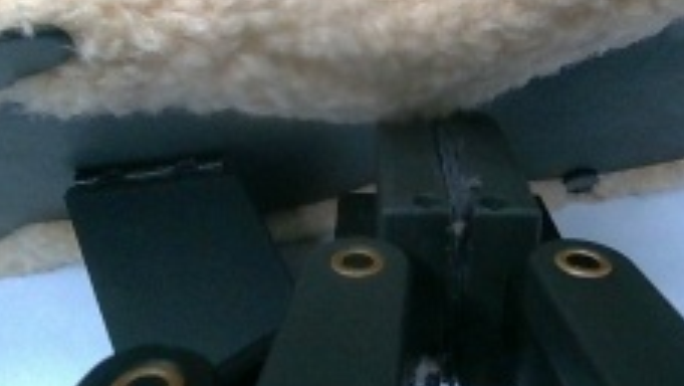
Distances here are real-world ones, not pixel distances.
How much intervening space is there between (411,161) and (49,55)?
46 mm

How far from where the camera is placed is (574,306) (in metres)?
0.066

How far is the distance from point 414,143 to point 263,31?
1.13 inches

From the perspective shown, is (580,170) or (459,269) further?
(580,170)

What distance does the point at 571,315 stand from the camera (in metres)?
0.064

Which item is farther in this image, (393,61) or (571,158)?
(571,158)

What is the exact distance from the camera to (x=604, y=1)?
0.072 metres

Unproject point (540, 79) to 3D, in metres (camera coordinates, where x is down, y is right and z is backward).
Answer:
(-0.017, 0.029, -0.095)

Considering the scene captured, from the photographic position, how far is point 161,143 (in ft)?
0.364

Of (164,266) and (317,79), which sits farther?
(164,266)

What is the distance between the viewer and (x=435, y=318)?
84 mm

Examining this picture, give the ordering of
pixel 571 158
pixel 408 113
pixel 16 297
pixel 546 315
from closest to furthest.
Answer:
pixel 546 315 < pixel 408 113 < pixel 571 158 < pixel 16 297

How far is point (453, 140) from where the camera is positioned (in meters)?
0.092

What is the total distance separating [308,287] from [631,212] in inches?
5.27

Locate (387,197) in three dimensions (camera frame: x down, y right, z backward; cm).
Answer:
(0.0, 0.6, -8.1)

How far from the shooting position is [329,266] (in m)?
0.073

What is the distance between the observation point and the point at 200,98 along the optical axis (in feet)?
0.269

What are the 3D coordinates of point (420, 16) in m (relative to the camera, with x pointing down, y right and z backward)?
(-0.021, 0.009, -0.077)

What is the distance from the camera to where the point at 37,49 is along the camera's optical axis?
0.070m

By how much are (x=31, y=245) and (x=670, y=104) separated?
158 millimetres

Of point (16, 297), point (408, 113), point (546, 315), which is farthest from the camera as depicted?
point (16, 297)

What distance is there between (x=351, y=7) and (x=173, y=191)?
0.059m

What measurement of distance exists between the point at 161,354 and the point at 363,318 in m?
0.019
